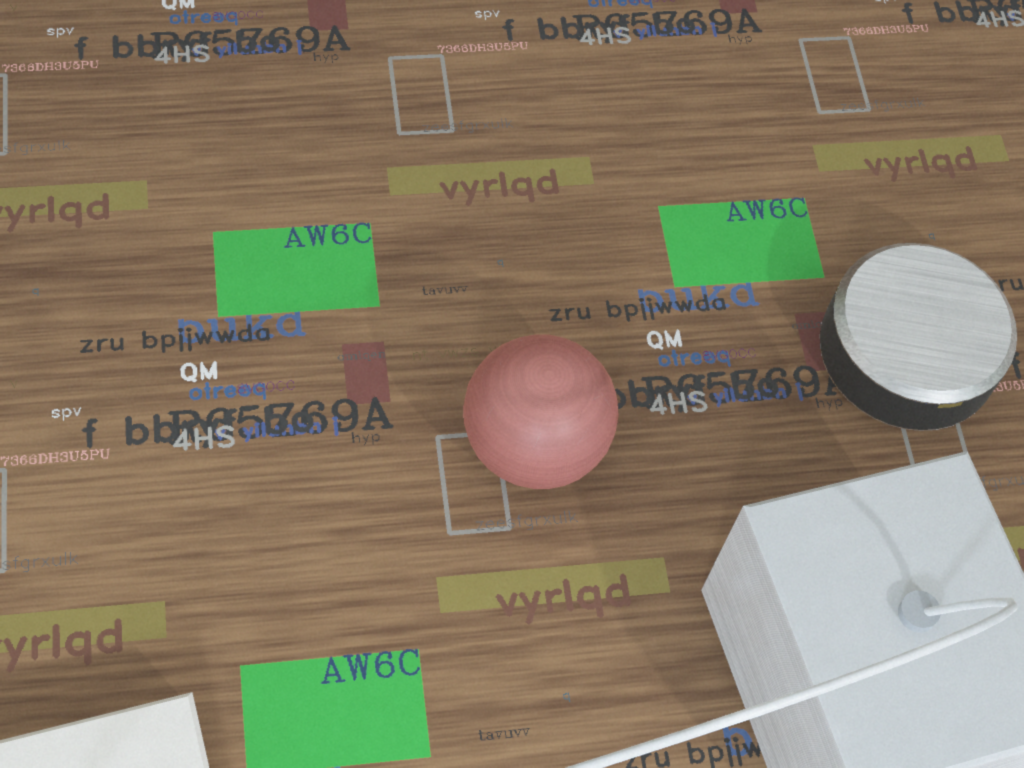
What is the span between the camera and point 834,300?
31.79 inches

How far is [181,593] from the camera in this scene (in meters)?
0.742

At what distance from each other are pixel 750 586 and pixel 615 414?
0.324 feet

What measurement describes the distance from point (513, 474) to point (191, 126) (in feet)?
0.827

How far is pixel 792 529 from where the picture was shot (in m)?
0.682

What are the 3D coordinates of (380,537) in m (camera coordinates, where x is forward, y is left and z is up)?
(0.763, 0.057, -0.066)

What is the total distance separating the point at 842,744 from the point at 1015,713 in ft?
0.223

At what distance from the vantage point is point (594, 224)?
851 mm

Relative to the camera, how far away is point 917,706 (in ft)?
2.139

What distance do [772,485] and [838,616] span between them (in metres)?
0.133

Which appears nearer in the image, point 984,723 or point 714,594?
point 984,723

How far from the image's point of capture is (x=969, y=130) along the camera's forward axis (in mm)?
901

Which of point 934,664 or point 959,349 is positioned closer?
point 934,664

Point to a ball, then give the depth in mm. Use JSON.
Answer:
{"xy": [540, 411], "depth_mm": 728}

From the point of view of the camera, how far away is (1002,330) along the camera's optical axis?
802 millimetres

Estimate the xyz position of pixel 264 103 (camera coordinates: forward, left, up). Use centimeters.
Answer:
(86.7, 12.2, 13.8)

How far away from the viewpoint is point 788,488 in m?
0.793
